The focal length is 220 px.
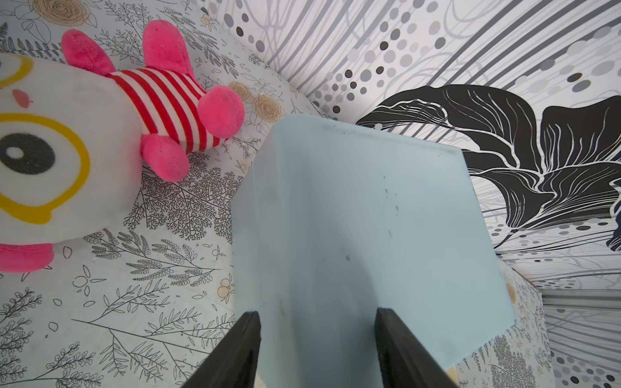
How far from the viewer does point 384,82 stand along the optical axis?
30.2 cm

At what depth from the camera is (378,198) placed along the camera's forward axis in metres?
0.122

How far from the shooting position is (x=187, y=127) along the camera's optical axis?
18.9cm

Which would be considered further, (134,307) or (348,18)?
(348,18)

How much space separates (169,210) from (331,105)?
0.265 m

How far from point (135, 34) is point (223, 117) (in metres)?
0.170

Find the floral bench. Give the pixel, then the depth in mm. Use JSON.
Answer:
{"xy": [134, 319], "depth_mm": 181}

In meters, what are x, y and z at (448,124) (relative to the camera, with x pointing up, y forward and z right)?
(0.097, 0.321, 0.197)

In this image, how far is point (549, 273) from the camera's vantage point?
52.9 cm

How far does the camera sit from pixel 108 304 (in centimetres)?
17.6

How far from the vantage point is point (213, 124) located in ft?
0.643

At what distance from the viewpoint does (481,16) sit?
223 mm

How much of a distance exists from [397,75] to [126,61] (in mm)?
316

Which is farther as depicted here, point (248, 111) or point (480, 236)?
point (248, 111)

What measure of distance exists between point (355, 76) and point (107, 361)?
14.85 inches

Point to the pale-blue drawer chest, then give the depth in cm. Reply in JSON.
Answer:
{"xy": [352, 218], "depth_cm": 10.9}

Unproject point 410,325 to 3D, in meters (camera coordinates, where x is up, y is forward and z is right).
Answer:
(-0.060, 0.107, 0.047)

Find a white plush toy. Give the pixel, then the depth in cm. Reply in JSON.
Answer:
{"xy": [161, 107], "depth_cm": 17.5}

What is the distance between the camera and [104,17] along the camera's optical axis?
0.771 ft

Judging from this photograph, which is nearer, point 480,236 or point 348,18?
point 480,236
